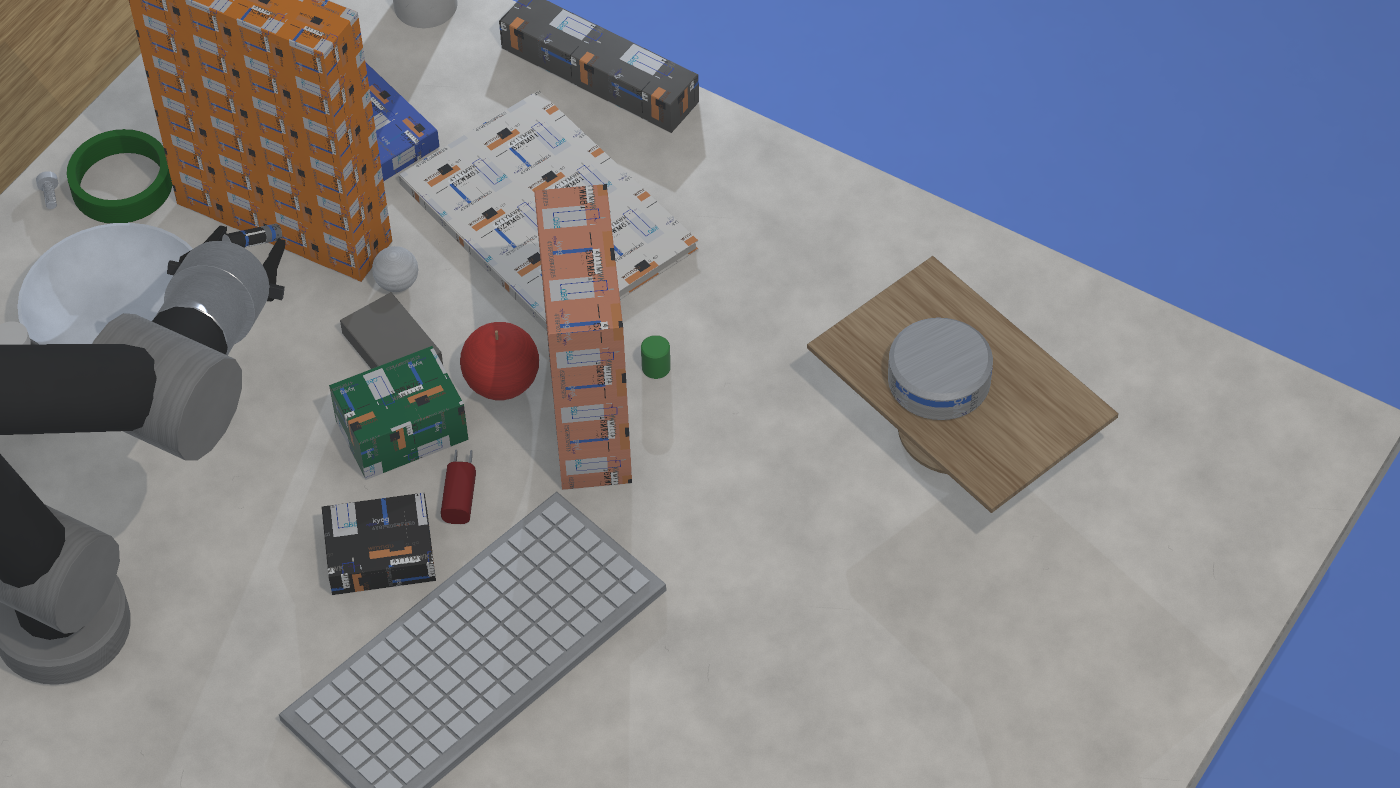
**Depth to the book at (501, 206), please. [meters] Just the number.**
2.71

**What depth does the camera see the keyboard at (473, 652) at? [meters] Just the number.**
2.43

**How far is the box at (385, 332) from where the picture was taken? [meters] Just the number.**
2.62

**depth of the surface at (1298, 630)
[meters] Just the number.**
3.20

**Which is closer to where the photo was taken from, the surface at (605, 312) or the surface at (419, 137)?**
surface at (605, 312)

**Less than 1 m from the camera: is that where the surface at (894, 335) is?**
No.

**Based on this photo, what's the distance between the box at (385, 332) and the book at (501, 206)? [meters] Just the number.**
0.17

